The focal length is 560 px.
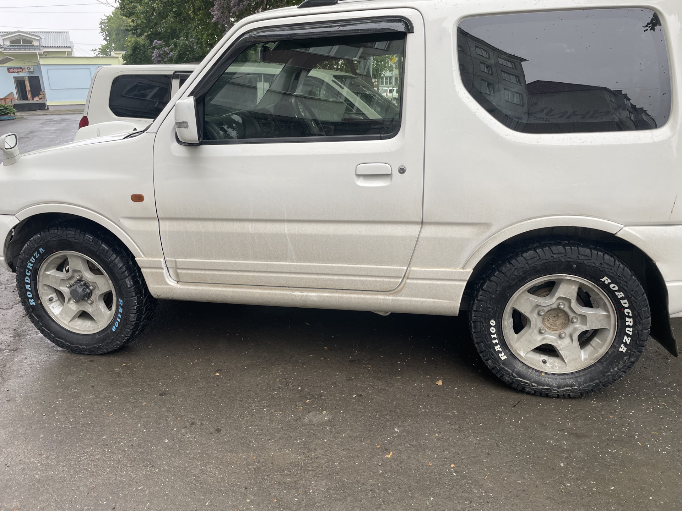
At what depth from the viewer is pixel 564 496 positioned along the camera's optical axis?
2436 mm

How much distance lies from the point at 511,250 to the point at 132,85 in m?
6.09

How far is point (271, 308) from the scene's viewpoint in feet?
14.9

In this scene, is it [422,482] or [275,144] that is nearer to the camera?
[422,482]

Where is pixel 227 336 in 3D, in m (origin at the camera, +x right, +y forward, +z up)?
(-0.81, 4.04, -0.58)

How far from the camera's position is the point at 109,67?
24.7ft

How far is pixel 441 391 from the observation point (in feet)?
10.8

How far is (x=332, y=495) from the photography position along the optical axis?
8.09ft

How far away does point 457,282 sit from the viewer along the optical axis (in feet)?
10.2

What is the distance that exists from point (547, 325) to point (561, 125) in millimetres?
1128

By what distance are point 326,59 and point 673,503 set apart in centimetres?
266

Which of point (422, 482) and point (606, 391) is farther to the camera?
point (606, 391)

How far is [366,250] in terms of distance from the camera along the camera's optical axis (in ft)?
10.3

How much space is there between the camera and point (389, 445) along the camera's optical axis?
279 cm

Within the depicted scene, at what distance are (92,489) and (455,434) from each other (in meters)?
1.74

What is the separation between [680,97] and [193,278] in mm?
2776

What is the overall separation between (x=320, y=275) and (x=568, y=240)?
137cm

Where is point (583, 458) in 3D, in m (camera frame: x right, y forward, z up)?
(1.15, 2.68, -0.97)

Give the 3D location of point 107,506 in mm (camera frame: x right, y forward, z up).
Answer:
(-1001, 2416, -1074)

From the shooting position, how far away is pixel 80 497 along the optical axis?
2.47 meters
